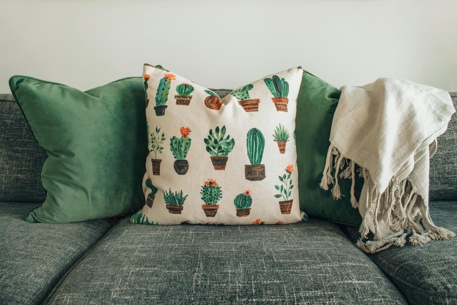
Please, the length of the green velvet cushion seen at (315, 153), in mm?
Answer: 444 mm
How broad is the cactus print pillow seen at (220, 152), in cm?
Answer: 40.7 cm
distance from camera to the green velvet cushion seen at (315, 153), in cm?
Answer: 122.5 cm
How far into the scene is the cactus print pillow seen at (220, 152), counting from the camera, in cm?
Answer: 113.7 cm
